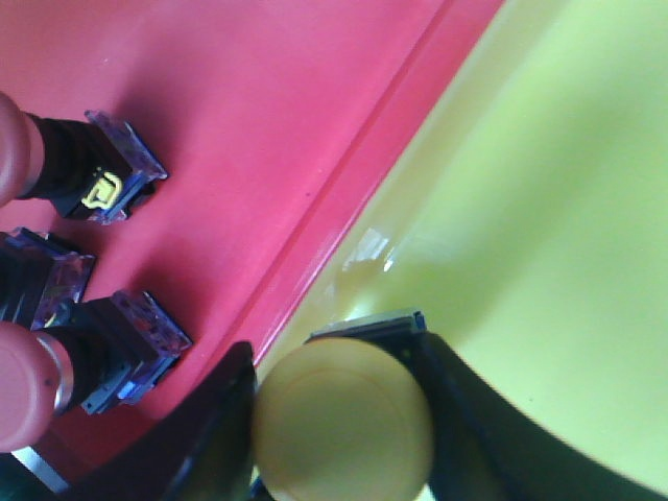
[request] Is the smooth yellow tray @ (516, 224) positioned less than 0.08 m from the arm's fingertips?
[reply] No.
